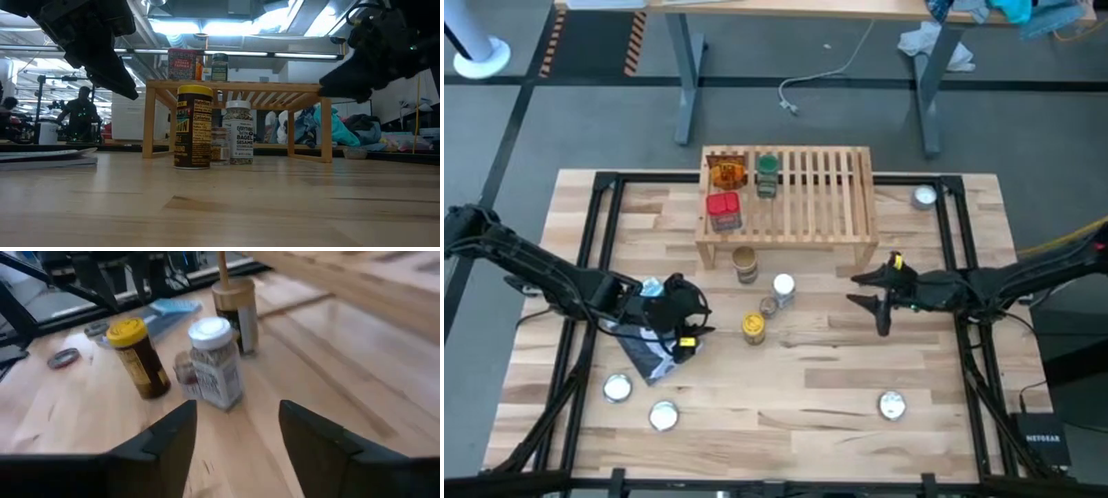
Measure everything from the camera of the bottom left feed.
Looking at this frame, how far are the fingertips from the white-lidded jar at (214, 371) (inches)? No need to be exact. 5 in.
